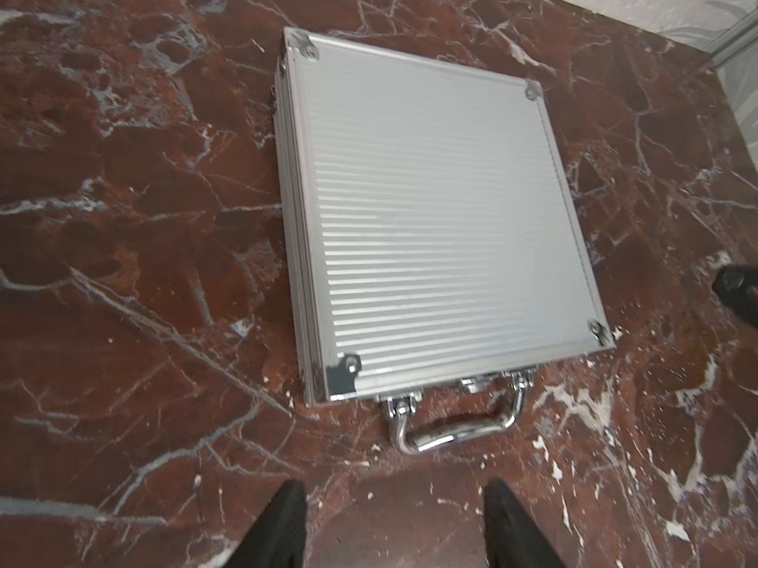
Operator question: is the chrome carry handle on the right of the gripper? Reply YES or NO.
YES
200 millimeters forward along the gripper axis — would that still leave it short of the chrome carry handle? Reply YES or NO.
NO
